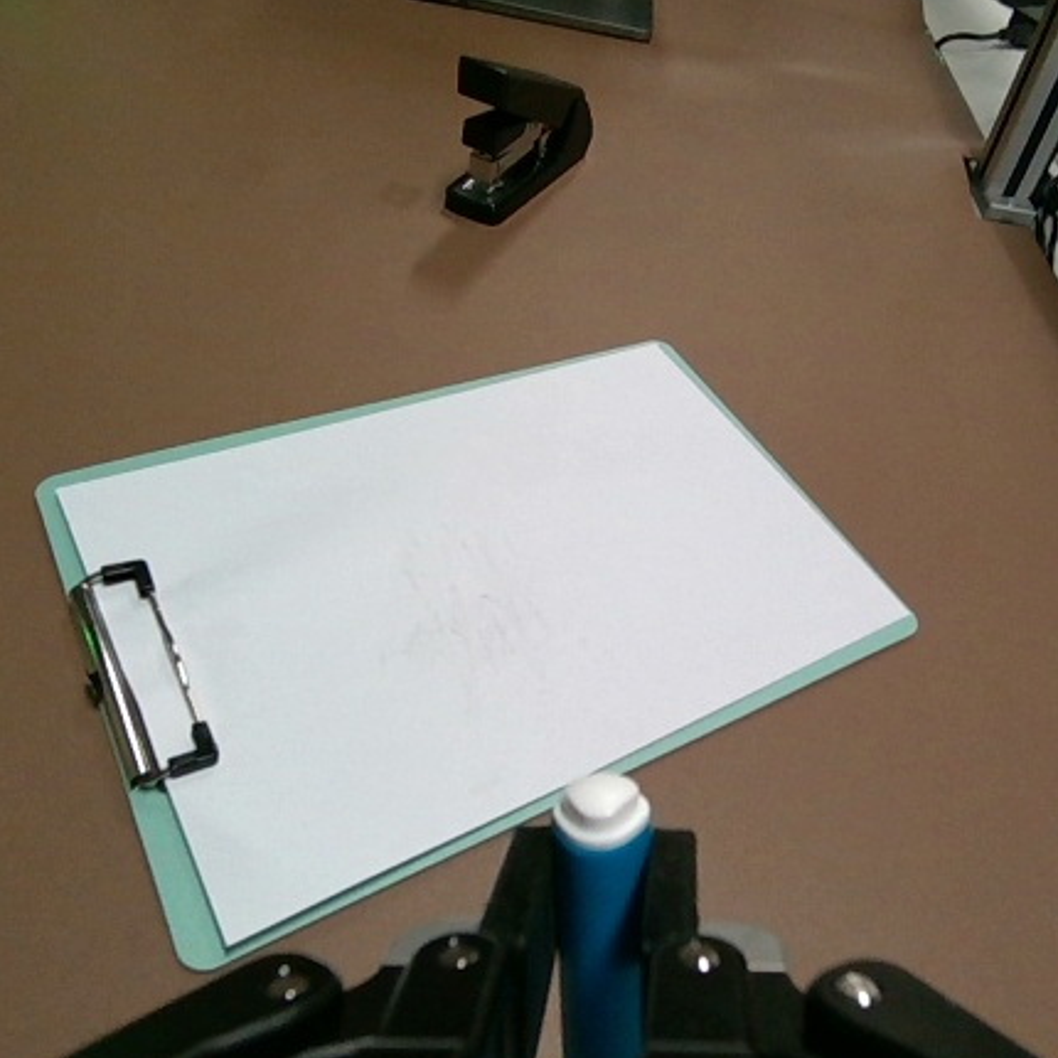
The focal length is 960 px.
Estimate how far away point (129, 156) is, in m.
0.557
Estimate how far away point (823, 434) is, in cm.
50.7
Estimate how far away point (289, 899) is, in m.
0.292
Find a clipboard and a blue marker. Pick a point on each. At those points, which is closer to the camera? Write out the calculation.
Clipboard: at (382, 621), depth ≈ 37.0 cm
Blue marker: at (601, 813), depth ≈ 14.4 cm
Comparison: 14.4 < 37.0
Answer: blue marker
